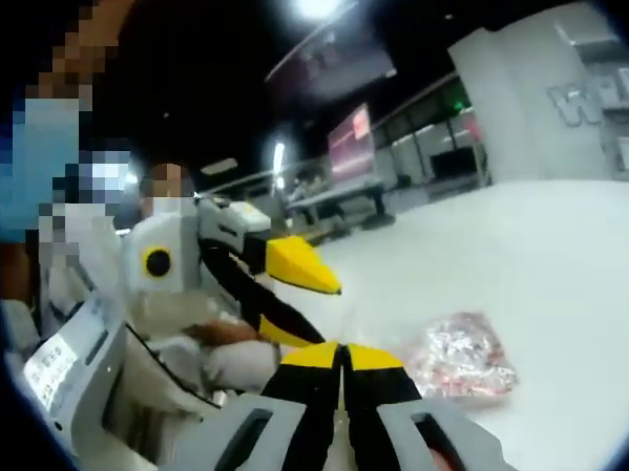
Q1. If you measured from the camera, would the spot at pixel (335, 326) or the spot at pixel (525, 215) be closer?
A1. Pretty sure it's the spot at pixel (335, 326).

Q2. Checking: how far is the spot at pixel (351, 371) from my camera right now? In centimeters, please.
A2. It's 7.9 cm away.

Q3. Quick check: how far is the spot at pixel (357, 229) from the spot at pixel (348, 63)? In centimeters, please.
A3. Roughly 54.2 cm in a straight line.

